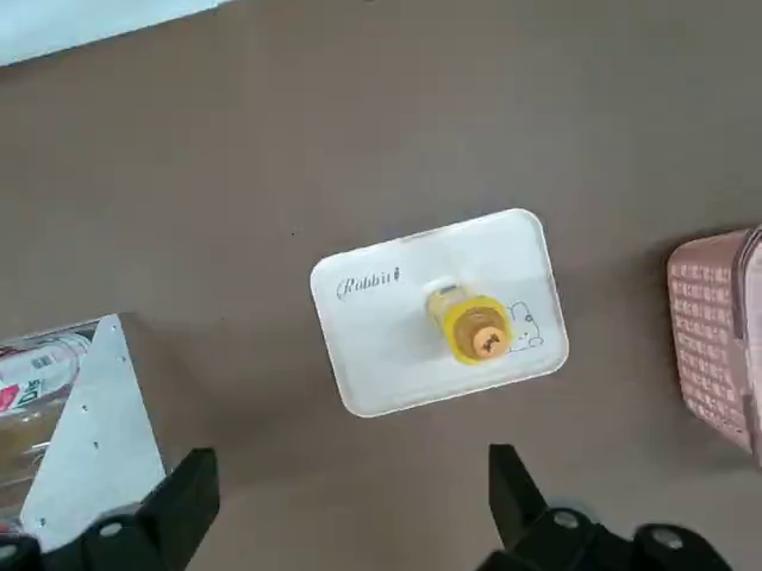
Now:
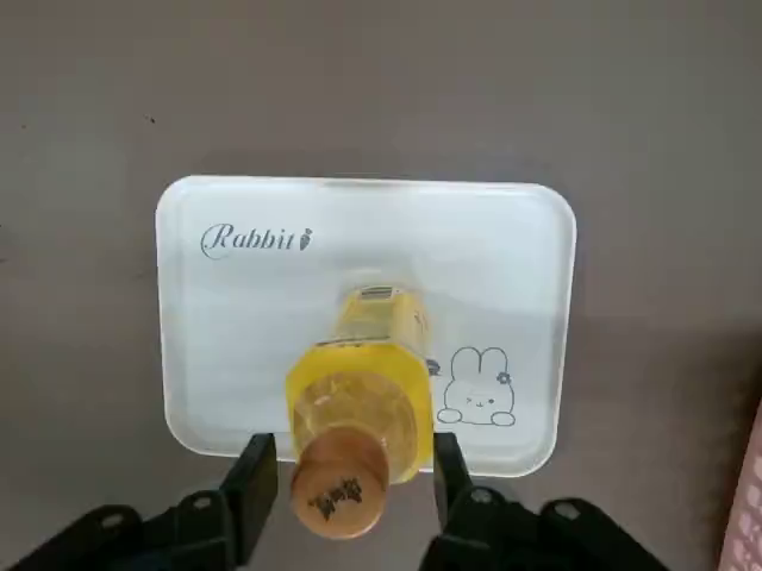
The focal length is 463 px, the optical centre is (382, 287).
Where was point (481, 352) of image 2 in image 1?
[511, 308]
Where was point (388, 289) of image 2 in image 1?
[453, 285]
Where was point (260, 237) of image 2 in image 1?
[370, 280]
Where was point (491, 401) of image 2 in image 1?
[526, 333]
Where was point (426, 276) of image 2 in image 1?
[469, 274]
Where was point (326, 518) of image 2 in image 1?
[488, 350]
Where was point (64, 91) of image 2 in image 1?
[240, 231]
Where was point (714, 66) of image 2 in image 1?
[582, 125]
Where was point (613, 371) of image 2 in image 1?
[586, 296]
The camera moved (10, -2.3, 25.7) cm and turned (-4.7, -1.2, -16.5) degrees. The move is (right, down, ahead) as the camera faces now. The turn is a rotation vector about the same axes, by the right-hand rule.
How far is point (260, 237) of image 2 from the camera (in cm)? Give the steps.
Same point in image 1: (370, 280)
Lens distortion: small
With the camera's turn undone = (370, 280) rotated by (4.7, 1.2, 16.5) degrees = (387, 241)
Disparity in x = 387 - 260 = 127 px
Pixels from centre = 387 - 382 = 5 px
Depth = (focal length × move right - pixels from centre × move ahead) / disparity = (463 × 10 - 5 × 25.7) / 127 = (4630 - 128.5) / 127 = 4501.5 / 127 = 35.4 cm
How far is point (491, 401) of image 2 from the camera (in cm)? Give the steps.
Same point in image 1: (526, 333)
Lens distortion: small
With the camera's turn undone = (526, 333) rotated by (4.7, 1.2, 16.5) degrees = (522, 336)
Disparity in y = 336 - 401 = -65 px
Pixels from centre = 336 - 287 = 49 px
Depth = (focal length × move down - pixels from centre × move ahead) / disparity = (463 × (-2.3) - 49 × 25.7) / (-65) = (-1064.9 - 1259.3) / (-65) = -2324.2 / (-65) = 35.8 cm
